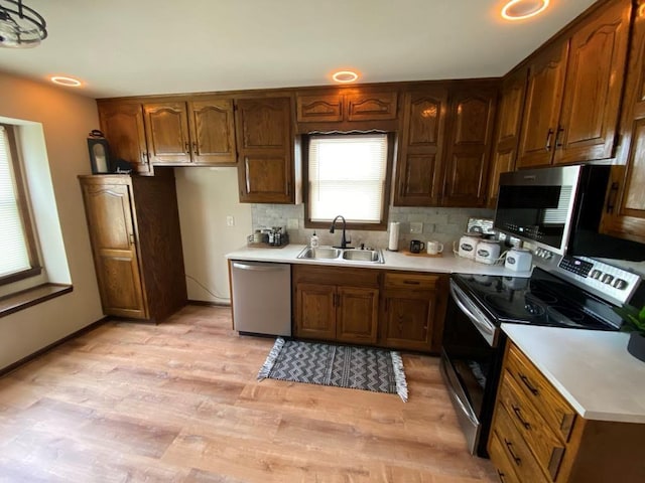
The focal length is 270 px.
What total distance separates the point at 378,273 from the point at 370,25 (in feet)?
5.59

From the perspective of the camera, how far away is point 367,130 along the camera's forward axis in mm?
2418

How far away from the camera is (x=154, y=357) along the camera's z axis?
7.96 ft

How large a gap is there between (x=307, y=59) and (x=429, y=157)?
128cm

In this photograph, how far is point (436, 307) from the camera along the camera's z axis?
2.28 meters

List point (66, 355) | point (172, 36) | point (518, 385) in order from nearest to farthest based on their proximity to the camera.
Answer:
point (518, 385) → point (172, 36) → point (66, 355)

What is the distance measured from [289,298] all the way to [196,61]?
2.00 m

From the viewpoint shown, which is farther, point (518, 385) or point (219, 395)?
point (219, 395)

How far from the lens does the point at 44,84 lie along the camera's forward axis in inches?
92.4

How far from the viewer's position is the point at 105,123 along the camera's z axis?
109 inches

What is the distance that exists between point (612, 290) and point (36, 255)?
4421mm

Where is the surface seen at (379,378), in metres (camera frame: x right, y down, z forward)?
(0.46, 1.11, 2.17)

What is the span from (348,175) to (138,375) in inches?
102

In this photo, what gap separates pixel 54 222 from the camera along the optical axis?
8.35ft

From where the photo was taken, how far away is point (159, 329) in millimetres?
2896

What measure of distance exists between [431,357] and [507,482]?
1134 mm

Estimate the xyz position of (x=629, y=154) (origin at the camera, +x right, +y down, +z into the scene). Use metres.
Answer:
(1.27, -0.36, 1.11)

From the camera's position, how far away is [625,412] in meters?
0.84

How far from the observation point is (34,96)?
89.7 inches

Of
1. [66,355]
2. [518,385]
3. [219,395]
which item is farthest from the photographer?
[66,355]

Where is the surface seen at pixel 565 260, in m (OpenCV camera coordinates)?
(1.57, 0.12, 1.74)

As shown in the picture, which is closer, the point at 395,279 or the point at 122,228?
the point at 395,279

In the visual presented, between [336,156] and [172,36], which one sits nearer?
[172,36]
